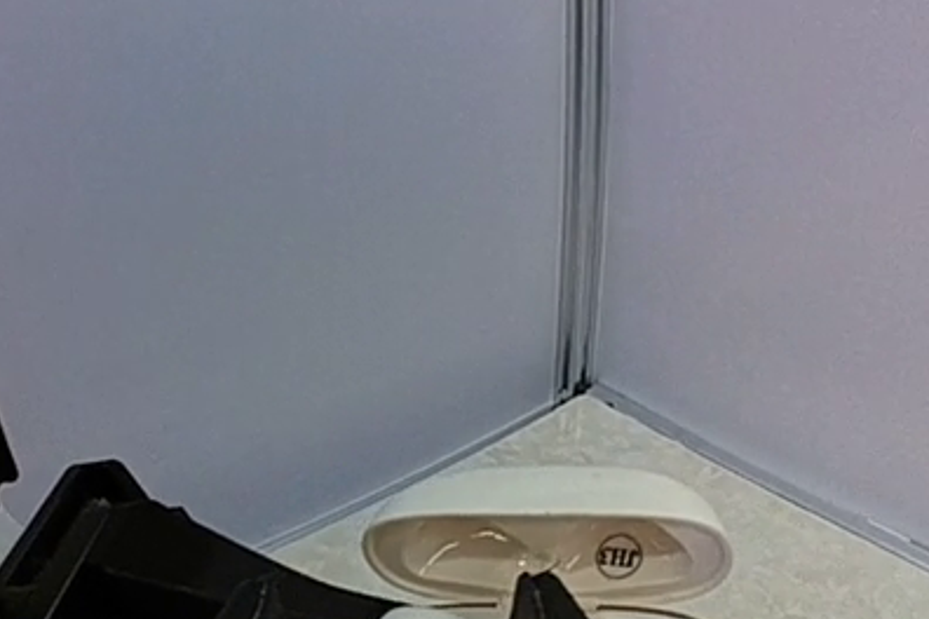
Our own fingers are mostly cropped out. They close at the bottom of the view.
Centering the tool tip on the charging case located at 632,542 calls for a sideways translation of 3.3 centimetres right.
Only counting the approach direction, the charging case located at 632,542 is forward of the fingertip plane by 0.9 centimetres.
